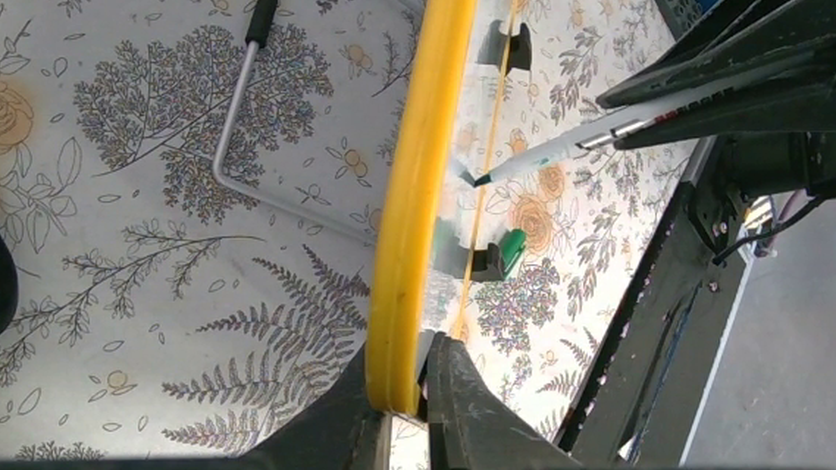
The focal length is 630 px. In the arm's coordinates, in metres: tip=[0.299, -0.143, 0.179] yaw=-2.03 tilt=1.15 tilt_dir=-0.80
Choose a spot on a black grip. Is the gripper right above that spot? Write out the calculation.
Black grip: at (268, 3)
Going straight down, the gripper lands at: (189, 364)
Error right in the picture: about 0.023 m
Error up in the picture: about 0.181 m
Picture right, in the arm's axes = (cos(yaw), sin(yaw)) = (cos(-2.03), sin(-2.03)) = (-0.443, -0.896)
Picture up, in the arm's axes = (-sin(yaw), cos(yaw)) = (0.896, -0.443)
Move = error right * picture right + error up * picture up = 0.023 * (-0.443, -0.896) + 0.181 * (0.896, -0.443) = (0.152, -0.101) m
Target = tip + move = (0.299, -0.143) + (0.152, -0.101) = (0.451, -0.244) m
Distance to move = sqrt(0.152^2 + (-0.101)^2) = 0.182 m
Lined up (within 0.02 m)? 0.182 >= 0.02, so no
